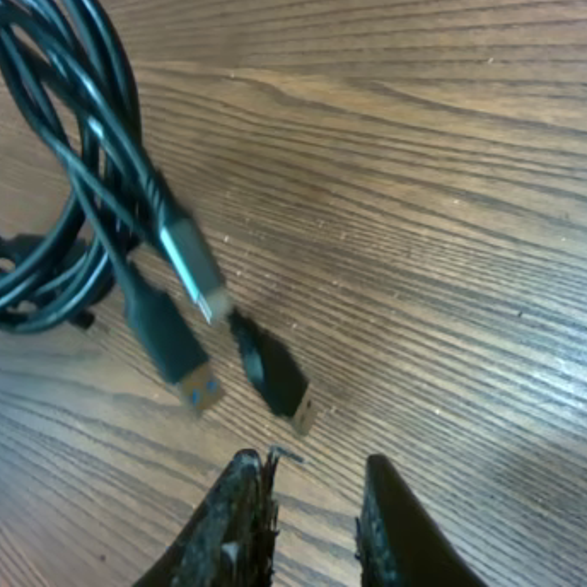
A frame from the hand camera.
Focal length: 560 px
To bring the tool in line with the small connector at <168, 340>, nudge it left.
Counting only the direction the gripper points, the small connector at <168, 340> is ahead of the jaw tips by 6 cm.
